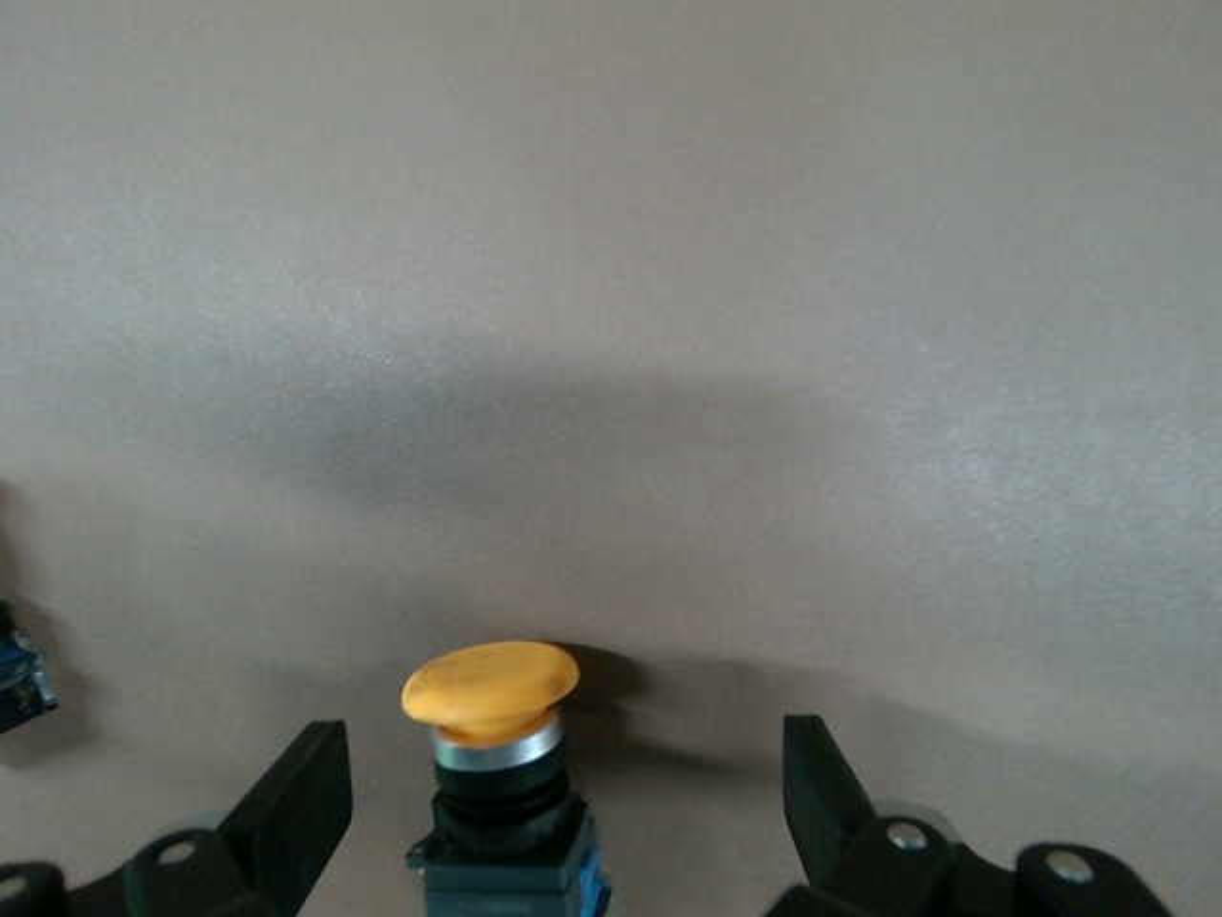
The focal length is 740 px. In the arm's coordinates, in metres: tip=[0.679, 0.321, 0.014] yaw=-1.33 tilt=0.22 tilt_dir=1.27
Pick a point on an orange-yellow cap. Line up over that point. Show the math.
Orange-yellow cap: pixel (491, 682)
Going straight down, the gripper lands at: (566, 730)
Offset right in the image: about -0.013 m
Offset up in the image: about 0.014 m
Image right, in the arm's axes = (cos(yaw), sin(yaw)) = (cos(-1.33), sin(-1.33)) = (0.238, -0.971)
Image up, in the arm's axes = (-sin(yaw), cos(yaw)) = (0.971, 0.238)
Move = offset right * image right + offset up * image up = -0.013 * (0.238, -0.971) + 0.014 * (0.971, 0.238) = (0.011, 0.016) m
Goal = tip + move = (0.679, 0.321) + (0.011, 0.016) = (0.690, 0.337) m
Length of the move = sqrt(0.011^2 + 0.016^2) = 0.019 m
Lined up already (within 0.02 m)? 0.019 < 0.02, so yes
